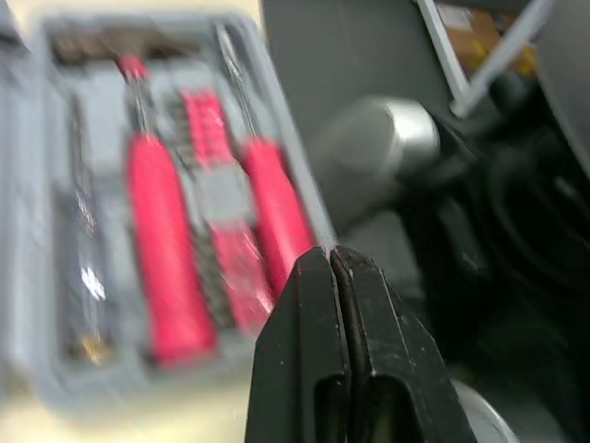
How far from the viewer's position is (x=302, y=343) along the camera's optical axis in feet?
0.199

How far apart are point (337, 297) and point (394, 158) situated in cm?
26.1

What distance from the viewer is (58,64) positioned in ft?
0.577

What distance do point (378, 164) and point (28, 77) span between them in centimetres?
24.6

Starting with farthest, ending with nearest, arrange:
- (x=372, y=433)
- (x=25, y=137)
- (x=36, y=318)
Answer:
(x=25, y=137), (x=36, y=318), (x=372, y=433)

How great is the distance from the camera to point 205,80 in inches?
7.61

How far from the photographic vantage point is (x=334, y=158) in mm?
359

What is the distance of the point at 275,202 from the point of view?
0.168 metres

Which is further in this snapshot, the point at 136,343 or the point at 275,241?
the point at 275,241

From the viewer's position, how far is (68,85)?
0.170 m

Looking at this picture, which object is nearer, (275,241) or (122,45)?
(275,241)

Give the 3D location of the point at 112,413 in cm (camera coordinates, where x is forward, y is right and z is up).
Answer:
(13.2, -6.5, -6.8)

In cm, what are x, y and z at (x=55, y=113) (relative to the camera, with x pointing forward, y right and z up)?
(16.3, -10.5, 4.7)

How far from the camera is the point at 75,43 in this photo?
0.597ft

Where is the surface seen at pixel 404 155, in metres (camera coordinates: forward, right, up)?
(0.308, 0.091, 0.055)

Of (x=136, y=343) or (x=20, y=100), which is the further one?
(x=20, y=100)

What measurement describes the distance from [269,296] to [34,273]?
8.7 cm

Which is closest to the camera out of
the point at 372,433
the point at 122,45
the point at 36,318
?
the point at 372,433

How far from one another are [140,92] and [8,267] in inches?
3.73

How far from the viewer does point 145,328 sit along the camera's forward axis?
135mm

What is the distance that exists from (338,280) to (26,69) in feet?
0.581

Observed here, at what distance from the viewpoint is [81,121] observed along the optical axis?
0.165m

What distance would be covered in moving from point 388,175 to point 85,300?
251mm
